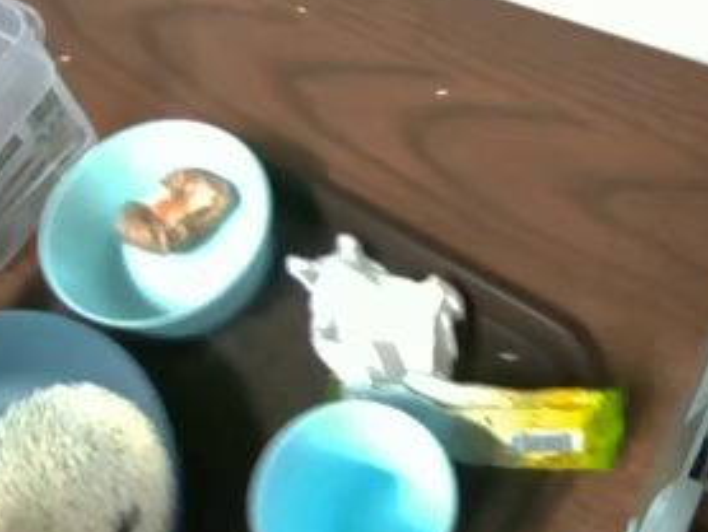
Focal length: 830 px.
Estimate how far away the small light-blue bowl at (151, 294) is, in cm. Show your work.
Actual span ≈ 12.4 cm
Opposite edges: (39, 229), (268, 229)
Span in pixels = 268 - 39 = 229 px
Depth = focal length × actual span / span in pixels = 830 × 12.4 / 229 = 44.9 cm
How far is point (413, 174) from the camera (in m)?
0.469
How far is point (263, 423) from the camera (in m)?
0.419
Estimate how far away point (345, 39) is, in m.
0.514
